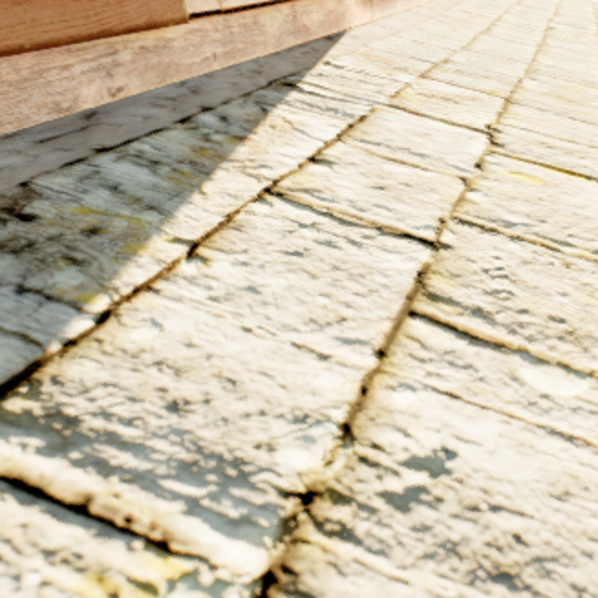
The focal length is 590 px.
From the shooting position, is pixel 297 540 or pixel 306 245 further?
pixel 306 245

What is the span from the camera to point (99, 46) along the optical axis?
4.09ft

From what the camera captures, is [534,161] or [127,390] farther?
[534,161]

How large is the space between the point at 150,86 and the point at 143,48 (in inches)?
3.5

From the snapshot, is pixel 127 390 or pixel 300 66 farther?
pixel 300 66

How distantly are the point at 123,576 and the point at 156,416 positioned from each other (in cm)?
15

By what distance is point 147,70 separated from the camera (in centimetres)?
139

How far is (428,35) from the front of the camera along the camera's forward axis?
103 inches

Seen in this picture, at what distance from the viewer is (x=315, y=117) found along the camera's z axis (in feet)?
4.58

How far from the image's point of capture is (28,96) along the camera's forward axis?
112 centimetres

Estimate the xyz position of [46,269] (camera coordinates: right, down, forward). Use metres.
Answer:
(-0.31, -0.04, 0.77)

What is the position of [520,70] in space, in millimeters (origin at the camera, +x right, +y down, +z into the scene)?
(922, -952, 2251)

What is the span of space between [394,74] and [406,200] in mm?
1008

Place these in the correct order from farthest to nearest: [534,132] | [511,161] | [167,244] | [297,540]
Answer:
[534,132]
[511,161]
[167,244]
[297,540]

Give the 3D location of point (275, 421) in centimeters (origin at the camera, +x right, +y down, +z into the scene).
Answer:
(-2, 12, 61)

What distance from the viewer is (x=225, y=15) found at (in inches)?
64.3

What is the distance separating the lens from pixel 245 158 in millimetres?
1140

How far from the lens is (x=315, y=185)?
3.53 ft

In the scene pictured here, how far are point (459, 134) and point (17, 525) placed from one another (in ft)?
4.20

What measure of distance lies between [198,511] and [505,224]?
761 millimetres

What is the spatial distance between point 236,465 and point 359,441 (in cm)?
12

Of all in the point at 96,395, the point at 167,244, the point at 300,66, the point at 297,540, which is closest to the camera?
the point at 297,540

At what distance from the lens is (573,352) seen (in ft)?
2.48
